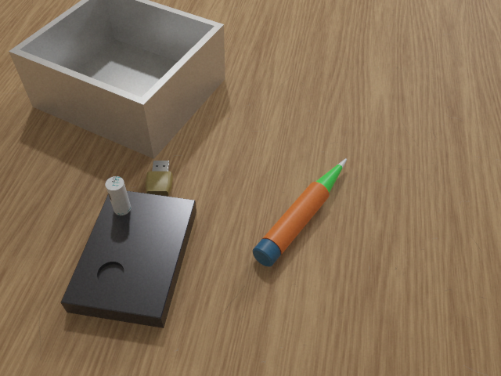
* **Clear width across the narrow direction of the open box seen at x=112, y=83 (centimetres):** 10.1
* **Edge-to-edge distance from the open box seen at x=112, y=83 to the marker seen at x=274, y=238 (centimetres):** 11.4
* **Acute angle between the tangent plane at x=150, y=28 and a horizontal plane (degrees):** 90
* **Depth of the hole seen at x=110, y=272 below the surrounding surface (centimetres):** 0.3
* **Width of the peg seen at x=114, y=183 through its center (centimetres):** 1.2
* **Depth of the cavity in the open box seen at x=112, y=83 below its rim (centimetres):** 5.0
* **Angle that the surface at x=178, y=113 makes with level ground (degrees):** 90
